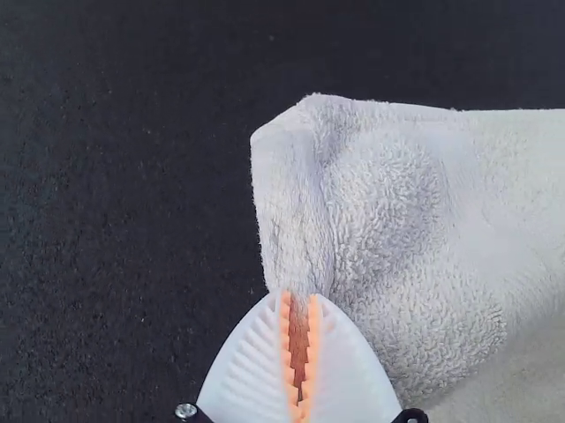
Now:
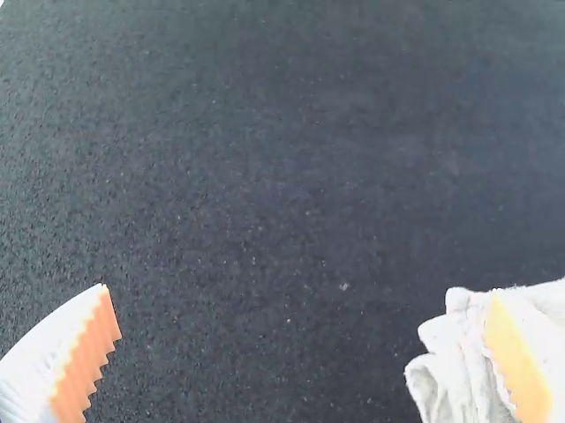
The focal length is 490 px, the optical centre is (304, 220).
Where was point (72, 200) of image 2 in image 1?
out of view
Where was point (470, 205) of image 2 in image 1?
hidden
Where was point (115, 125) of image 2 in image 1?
out of view
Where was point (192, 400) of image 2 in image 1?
out of view
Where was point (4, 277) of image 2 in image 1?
out of view
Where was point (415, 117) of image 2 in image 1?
[389, 86]
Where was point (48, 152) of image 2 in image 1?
out of view
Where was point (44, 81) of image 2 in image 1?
out of view
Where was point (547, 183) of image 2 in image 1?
out of view
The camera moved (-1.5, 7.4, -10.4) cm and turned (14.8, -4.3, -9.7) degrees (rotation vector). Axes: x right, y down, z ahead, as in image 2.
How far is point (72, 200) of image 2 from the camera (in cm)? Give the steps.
In image 1: out of view, so can't triangulate
Depth ≈ 25.7 cm
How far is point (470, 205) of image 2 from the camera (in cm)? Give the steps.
In image 1: hidden, so can't triangulate
Depth ≈ 29.5 cm
